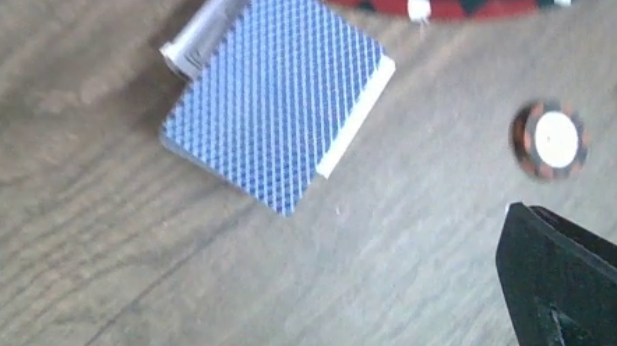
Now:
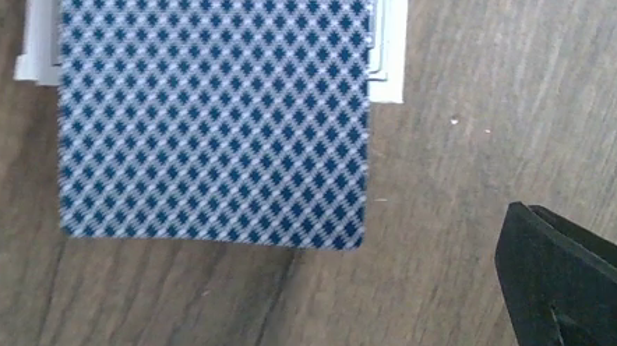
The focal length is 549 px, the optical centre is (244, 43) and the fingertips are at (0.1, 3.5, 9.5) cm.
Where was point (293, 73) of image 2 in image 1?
[302, 132]
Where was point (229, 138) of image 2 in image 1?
[259, 144]
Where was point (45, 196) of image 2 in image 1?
[117, 119]
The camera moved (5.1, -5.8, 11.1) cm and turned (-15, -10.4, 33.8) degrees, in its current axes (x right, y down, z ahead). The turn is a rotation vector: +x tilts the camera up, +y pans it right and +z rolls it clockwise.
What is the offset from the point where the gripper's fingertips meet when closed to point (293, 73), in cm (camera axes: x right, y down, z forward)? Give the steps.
In image 1: (302, 132)
Lens distortion: small
Without the rotation = (302, 132) rotated by (15, 10.4, -33.8) degrees = (400, -83)
Parallax in y = -83 - 73 = -156 px
Pixels from centre = -83 - 43 = -126 px
Depth = (focal length * move down - pixels from centre * move ahead) / parallax = (549 * (-5.8) - (-126) * 11.1) / (-156) = (-3184.2 - (-1398.6)) / (-156) = -1785.6 / (-156) = 11.4 cm
Right of the camera = (x - centre x) * depth / focal length = (293 - 244) * 11.4 / 549 = 1.0 cm
Down from the camera = (y - centre y) * depth / focal length = (73 - 43) * 11.4 / 549 = 0.6 cm
Offset = (right, down, depth) - fingertips = (1.0, 0.6, 11.4) - (0.1, 3.5, 9.5) = (0.9, -2.9, 1.9) cm
Between the fingers? no
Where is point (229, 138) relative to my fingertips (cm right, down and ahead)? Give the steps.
In image 1: (259, 144)
Lens distortion: small
Without the rotation = (259, 144) rotated by (15, 10.4, -33.8) degrees = (368, -47)
Parallax in y = -47 - 138 = -185 px
Pixels from centre = -47 - 43 = -90 px
Depth = (focal length * move down - pixels from centre * move ahead) / parallax = (549 * (-5.8) - (-90) * 11.1) / (-185) = (-3184.2 - (-999)) / (-185) = -2185.2 / (-185) = 11.8 cm
Right of the camera = (x - centre x) * depth / focal length = (229 - 244) * 11.8 / 549 = -0.3 cm
Down from the camera = (y - centre y) * depth / focal length = (138 - 43) * 11.8 / 549 = 2.0 cm
Offset = (right, down, depth) - fingertips = (-0.3, 2.0, 11.8) - (0.1, 3.5, 9.5) = (-0.4, -1.5, 2.3) cm
Between the fingers? no
